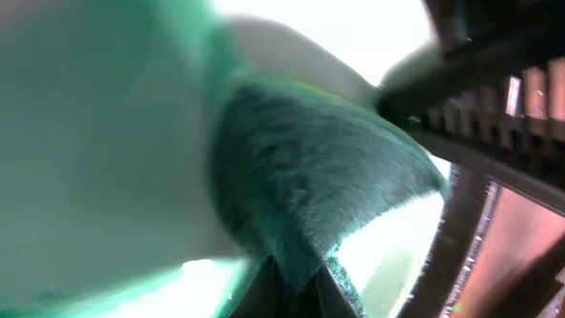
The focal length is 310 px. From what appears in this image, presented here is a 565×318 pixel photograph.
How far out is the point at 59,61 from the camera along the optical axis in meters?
0.07

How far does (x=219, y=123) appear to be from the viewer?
0.10m

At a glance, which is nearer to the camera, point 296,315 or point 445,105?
point 296,315

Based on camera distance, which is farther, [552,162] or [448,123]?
[448,123]

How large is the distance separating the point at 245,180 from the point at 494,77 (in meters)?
0.07

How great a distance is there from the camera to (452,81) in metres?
0.09

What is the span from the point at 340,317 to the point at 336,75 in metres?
0.08

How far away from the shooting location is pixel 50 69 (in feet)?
0.22

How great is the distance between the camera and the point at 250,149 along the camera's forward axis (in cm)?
9.9

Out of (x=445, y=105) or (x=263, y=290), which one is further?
(x=445, y=105)

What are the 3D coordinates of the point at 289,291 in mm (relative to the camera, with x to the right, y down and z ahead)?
(2, 34, 79)

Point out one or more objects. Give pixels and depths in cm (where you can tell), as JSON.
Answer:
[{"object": "teal cloth", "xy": [309, 183], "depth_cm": 10.3}, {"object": "pale plate", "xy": [101, 134]}]

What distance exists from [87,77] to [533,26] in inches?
3.90

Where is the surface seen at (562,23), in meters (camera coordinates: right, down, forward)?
(0.056, -0.027, 0.060)

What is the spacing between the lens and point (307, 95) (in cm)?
10.2

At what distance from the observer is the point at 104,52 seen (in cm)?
7.2

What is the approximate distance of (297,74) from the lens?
0.11 metres
